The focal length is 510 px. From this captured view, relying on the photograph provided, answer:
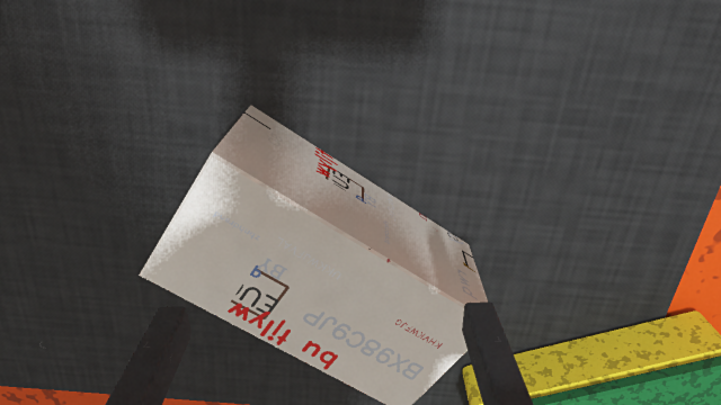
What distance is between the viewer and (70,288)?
214 mm

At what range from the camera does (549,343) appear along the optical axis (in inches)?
8.70

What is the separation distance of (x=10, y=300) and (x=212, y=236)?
0.133 meters

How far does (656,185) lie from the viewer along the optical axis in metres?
0.188

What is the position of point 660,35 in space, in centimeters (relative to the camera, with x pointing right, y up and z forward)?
(9.7, 5.4, 16.6)

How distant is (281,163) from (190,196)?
0.029 metres

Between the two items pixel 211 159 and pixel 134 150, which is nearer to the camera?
pixel 211 159

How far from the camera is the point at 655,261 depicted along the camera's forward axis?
0.663 ft

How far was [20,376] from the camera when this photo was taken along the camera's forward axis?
0.236 meters

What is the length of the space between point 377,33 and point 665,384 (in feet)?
0.535

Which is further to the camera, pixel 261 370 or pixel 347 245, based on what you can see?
pixel 261 370

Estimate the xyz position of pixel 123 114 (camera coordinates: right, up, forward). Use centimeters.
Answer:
(-8.4, 3.1, 18.1)

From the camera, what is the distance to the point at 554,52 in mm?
169

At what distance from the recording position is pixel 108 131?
7.22 inches

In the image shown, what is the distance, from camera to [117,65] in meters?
0.173

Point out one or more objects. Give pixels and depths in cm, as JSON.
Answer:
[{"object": "box", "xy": [319, 263], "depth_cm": 14.8}]

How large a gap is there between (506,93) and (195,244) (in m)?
0.113

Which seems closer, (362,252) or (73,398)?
(362,252)
